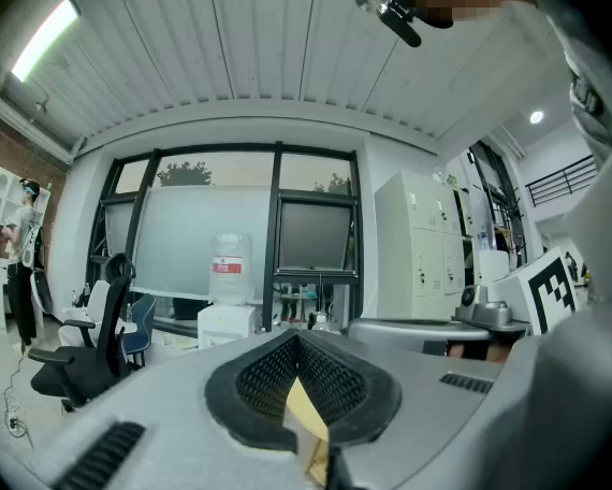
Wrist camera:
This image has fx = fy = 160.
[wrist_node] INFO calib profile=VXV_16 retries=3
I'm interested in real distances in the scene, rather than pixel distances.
Length of the straight line joining the spot at pixel (306, 274) and the spot at pixel (198, 239)? No need to be exact. Tell me briefly. -> Looks like 4 ft.
what's the real distance the spot at pixel (231, 209) to the dispenser at (228, 320)
No need to be exact. Tell me briefly. -> It's about 4 ft.
What's the depth of the spot at pixel (198, 239) in this frame? No need to be exact. Tell me briefly. -> It's about 5 ft away.
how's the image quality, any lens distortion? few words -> Strong fisheye distortion, slightly soft
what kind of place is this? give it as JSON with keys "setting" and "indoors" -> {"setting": "office or lab workspace", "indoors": true}
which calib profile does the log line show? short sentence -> The calib profile in the log is VXV_16.
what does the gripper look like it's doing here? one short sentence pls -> The gripper seems to be holding or closing around a yellowish object between its black textured pads.
When you look at this photo, can you tell me which of the two, the spot at pixel (231, 209) or the dispenser at (228, 320), is positioned farther away from the camera that took it? Tell me briefly. -> Probably the spot at pixel (231, 209).
